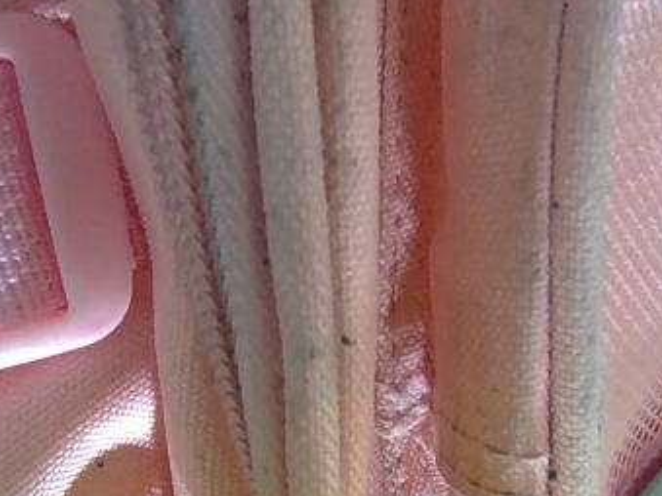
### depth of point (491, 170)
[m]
0.08 meters, roughly.

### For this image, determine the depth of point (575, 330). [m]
About 0.09 meters.

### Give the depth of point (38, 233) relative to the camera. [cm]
9 centimeters, roughly.

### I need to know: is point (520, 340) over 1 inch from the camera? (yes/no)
yes

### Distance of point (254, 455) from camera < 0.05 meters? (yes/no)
no

